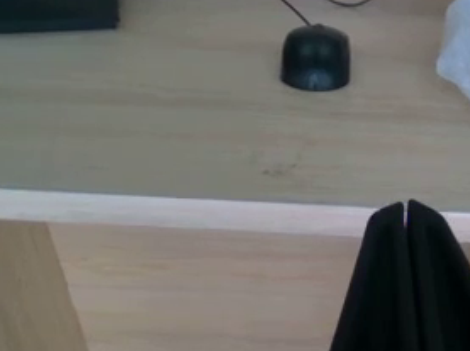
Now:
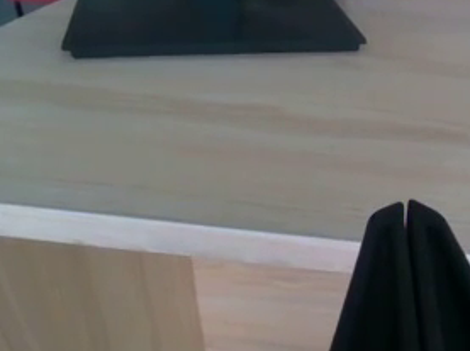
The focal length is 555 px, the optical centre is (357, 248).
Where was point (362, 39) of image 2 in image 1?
[117, 17]
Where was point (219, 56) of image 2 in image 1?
out of view
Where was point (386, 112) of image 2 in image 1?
[101, 79]
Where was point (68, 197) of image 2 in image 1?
out of view
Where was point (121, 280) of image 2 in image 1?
out of view
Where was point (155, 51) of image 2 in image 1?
out of view
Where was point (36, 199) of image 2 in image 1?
out of view
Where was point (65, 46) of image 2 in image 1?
out of view
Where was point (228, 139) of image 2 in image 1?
out of view
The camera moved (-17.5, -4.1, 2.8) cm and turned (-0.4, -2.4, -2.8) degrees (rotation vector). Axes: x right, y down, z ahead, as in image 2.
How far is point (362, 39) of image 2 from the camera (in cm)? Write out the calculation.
Match in image 1: (117, 17)
Lens distortion: small
With the camera's turn undone = (117, 17) rotated by (0.4, 2.4, 2.8) degrees = (155, 6)
Disparity in x = 155 - 362 = -207 px
Pixels from centre = 155 - 357 = -202 px
Depth = (focal length × move right - pixels from centre × move ahead) / disparity = (555 × (-17.5) - (-202) × 2.8) / (-207) = (-9712.5 - (-565.6)) / (-207) = -9146.9 / (-207) = 44.2 cm
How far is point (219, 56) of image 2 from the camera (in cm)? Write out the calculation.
Match in image 1: out of view, so can't triangulate
Depth ≈ 41.6 cm
